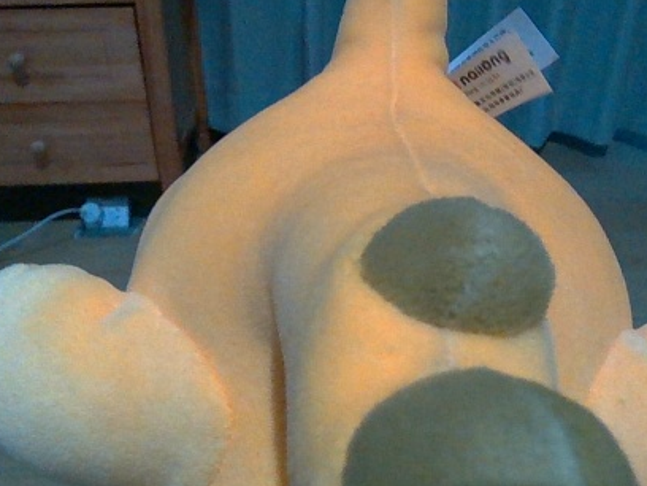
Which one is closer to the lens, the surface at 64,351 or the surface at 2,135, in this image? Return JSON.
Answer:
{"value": "surface at 64,351"}
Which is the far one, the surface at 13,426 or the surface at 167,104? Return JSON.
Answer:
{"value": "surface at 167,104"}
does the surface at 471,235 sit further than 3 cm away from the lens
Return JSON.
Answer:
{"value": true}
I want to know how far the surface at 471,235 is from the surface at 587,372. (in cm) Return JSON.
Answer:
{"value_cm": 6.9}
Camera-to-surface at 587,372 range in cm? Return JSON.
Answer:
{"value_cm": 12.3}
